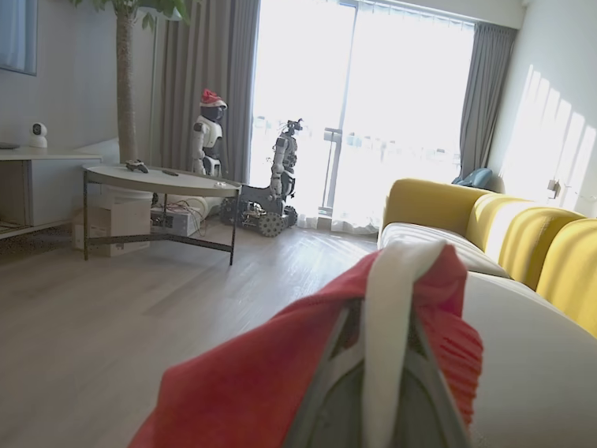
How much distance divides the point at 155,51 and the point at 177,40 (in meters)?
0.231

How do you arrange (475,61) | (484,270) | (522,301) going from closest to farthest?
(522,301) → (484,270) → (475,61)

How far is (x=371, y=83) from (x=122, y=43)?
6.836ft

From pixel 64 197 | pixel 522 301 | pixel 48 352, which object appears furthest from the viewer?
pixel 64 197

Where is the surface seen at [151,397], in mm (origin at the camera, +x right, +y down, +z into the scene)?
(-409, 491, 1186)

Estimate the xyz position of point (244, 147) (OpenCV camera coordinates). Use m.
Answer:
(-0.473, -0.680, 3.727)

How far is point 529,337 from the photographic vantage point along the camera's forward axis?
2.917 feet

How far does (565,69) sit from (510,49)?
1.323 metres

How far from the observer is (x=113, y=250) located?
2.382 m

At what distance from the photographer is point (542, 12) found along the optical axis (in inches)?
115.17

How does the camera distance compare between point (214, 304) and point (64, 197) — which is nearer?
point (214, 304)

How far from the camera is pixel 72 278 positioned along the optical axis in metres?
2.026

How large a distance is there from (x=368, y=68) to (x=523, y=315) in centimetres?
322.8

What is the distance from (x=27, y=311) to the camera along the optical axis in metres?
1.645

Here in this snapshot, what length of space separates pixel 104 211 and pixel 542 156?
260.3cm

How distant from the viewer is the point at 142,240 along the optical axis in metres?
2.448

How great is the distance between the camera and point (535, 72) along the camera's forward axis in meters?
2.788

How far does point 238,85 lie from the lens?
372.6cm

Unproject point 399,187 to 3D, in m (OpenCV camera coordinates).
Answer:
(0.731, -0.265, 2.798)

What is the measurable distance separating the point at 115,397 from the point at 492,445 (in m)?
1.023

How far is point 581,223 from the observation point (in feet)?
4.450

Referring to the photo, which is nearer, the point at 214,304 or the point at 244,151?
the point at 214,304

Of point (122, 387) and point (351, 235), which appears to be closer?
point (122, 387)
